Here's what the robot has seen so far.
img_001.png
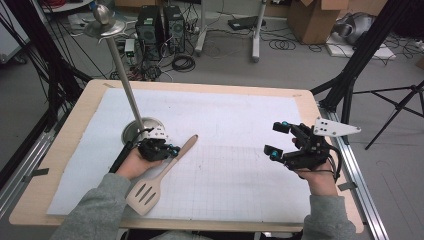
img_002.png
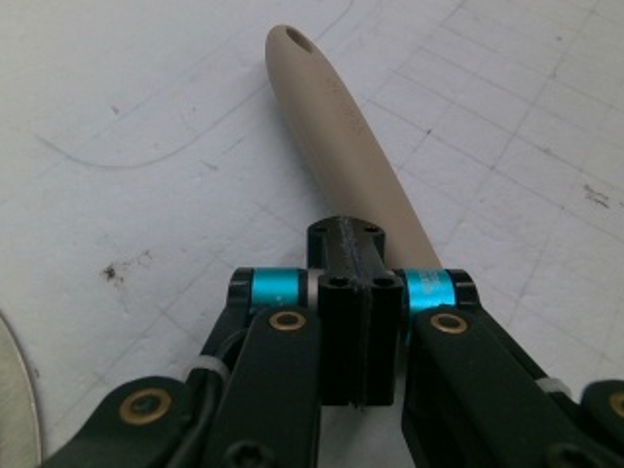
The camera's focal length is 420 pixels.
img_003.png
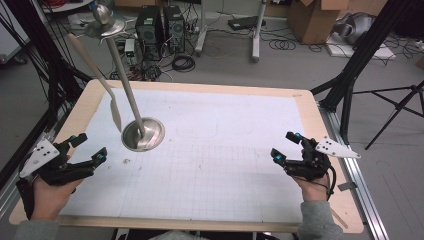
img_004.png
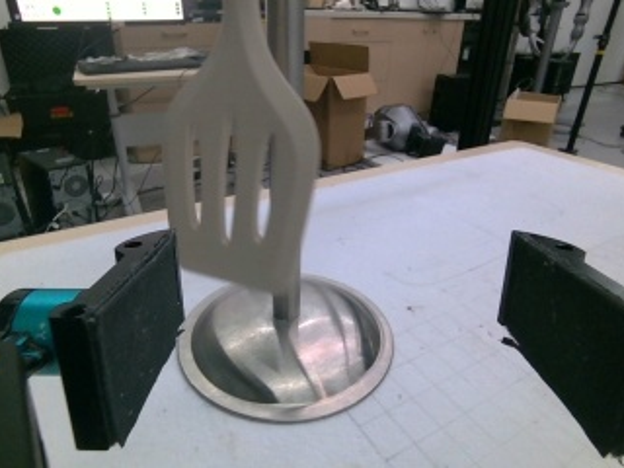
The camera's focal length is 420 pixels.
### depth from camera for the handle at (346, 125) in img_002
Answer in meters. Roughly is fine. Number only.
0.10

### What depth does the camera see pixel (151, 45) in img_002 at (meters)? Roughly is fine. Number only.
0.15

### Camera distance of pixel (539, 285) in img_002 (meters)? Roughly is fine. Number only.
0.12

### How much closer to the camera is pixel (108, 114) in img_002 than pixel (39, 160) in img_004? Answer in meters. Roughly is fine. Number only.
1.39

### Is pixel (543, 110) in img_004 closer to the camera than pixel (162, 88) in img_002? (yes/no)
No

